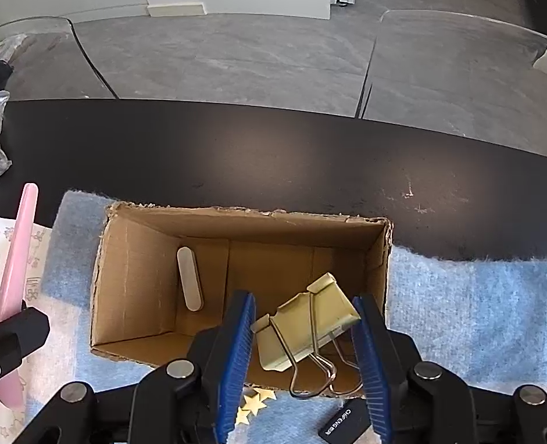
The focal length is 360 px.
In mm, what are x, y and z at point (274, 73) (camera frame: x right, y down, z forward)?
(-2, -582, 1325)

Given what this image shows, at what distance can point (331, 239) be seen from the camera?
27.9 cm

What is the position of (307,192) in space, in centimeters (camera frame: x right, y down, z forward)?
(3.7, -3.3, 39.1)

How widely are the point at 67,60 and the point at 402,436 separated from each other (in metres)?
2.10

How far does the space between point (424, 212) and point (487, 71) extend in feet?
0.67

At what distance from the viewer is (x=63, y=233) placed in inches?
14.75

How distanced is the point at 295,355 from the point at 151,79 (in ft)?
5.10

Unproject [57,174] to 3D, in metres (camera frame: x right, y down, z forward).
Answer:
(-0.314, -0.066, 0.450)

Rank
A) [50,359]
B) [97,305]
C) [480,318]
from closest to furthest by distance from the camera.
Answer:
[97,305], [480,318], [50,359]

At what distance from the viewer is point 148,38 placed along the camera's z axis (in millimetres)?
1496

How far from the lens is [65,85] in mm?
1500

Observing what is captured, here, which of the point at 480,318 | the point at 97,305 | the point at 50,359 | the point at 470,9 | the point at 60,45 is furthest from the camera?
the point at 60,45

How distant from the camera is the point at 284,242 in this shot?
0.32m

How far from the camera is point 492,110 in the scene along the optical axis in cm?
40.7

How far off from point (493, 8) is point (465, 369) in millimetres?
1846

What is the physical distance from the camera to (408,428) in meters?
0.06

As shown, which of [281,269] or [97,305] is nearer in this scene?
[97,305]

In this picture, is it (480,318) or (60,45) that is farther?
(60,45)

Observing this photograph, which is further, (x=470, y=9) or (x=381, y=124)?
(x=470, y=9)

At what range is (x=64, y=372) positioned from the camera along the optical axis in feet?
1.10

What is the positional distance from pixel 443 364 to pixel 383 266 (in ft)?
0.56

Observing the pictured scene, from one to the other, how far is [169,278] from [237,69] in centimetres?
121.9

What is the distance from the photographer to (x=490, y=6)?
4.342ft
